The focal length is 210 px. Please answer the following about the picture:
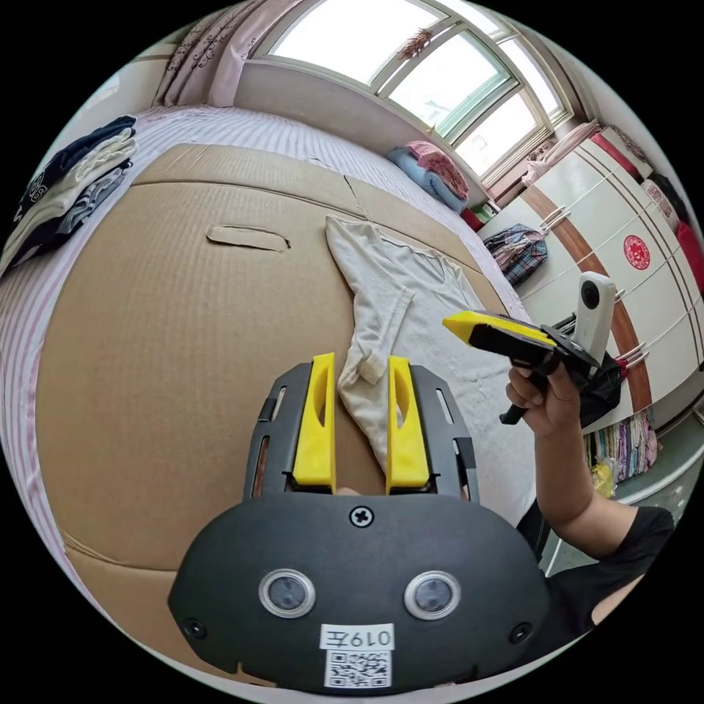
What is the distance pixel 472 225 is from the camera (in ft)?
8.438

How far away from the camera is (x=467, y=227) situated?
5.764 feet

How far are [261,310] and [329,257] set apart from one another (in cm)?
19.6

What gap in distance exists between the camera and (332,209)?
476mm

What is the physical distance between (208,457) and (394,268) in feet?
1.666

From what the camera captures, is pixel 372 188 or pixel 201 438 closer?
pixel 201 438

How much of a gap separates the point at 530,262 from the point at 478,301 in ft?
7.724

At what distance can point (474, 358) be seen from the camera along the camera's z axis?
1.664ft

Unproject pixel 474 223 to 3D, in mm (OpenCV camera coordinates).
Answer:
(1908, -2124, 2538)

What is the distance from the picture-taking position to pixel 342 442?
243 millimetres

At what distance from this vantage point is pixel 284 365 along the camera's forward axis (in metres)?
0.246

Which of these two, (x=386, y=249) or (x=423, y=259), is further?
(x=423, y=259)

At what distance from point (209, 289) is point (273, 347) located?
0.125 metres

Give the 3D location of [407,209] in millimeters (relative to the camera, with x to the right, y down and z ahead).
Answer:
(247, -690, 802)

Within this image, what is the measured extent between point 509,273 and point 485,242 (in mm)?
580

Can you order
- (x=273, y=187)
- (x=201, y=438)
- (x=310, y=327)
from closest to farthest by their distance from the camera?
(x=201, y=438) < (x=310, y=327) < (x=273, y=187)

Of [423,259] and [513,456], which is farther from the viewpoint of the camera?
[423,259]

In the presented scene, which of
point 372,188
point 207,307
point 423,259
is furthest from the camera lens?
point 372,188

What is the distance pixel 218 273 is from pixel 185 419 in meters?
0.202

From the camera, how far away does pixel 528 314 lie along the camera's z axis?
2.177 meters

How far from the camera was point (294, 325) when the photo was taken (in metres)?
0.277

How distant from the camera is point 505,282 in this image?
4.973 feet

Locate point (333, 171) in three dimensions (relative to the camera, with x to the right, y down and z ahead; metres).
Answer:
(-0.083, -0.729, 0.617)
